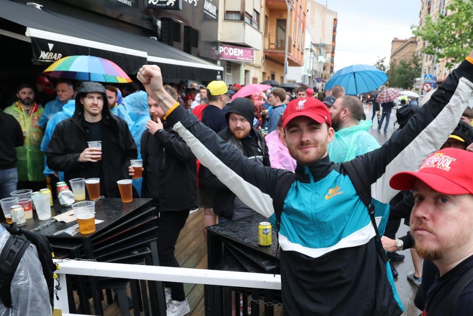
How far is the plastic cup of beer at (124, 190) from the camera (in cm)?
321.7
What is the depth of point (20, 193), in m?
2.895
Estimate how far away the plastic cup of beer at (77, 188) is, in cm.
317.8
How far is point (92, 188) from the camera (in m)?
3.248
